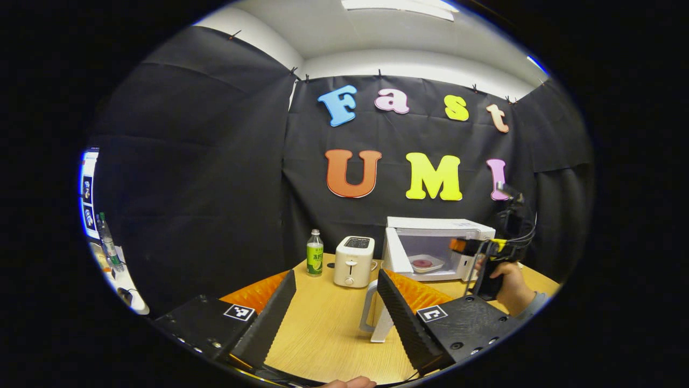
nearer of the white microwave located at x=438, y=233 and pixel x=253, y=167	The white microwave located at x=438, y=233.
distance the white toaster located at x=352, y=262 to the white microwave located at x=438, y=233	11.4in.
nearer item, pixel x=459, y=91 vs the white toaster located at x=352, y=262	The white toaster located at x=352, y=262.
